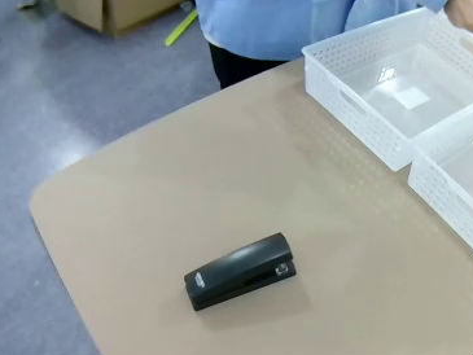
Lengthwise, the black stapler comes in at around 0.114 metres.
